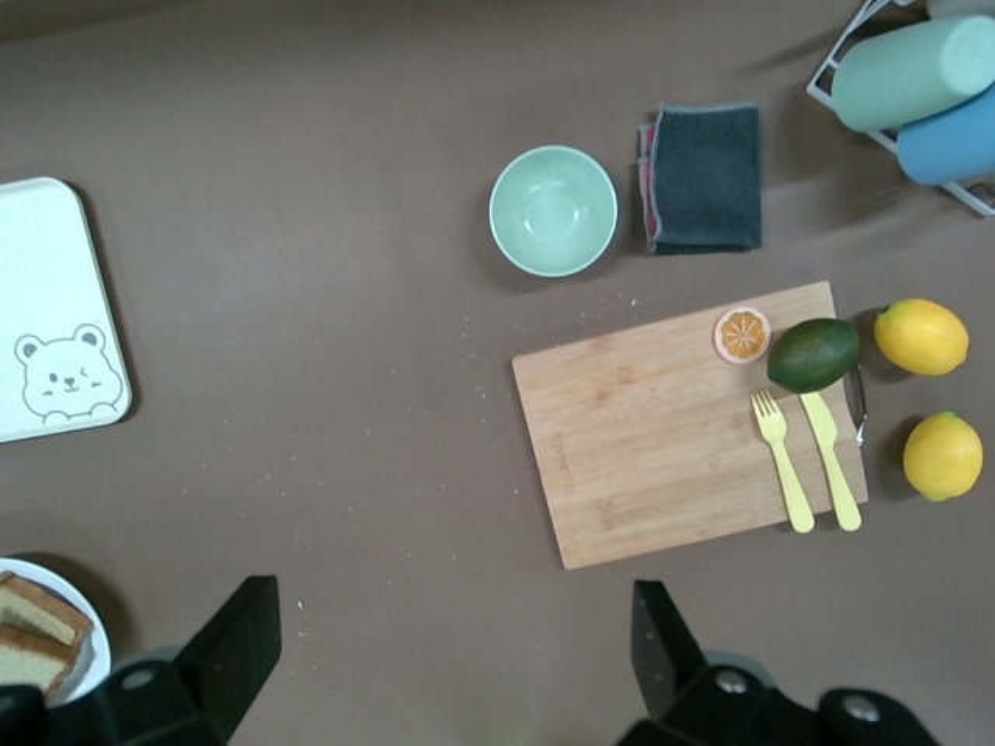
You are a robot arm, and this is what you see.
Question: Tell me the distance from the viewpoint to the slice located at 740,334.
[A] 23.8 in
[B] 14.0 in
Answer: A

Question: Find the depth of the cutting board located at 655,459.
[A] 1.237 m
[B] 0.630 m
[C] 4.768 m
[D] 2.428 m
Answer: B

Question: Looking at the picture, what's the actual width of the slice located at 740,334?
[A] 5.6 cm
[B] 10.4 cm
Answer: A

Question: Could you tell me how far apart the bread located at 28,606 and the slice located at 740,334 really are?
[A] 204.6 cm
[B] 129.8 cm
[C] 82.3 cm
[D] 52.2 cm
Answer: C

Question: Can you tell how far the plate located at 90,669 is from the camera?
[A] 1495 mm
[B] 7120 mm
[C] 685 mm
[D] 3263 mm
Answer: C

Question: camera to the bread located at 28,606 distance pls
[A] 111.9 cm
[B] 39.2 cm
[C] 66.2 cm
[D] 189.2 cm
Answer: C

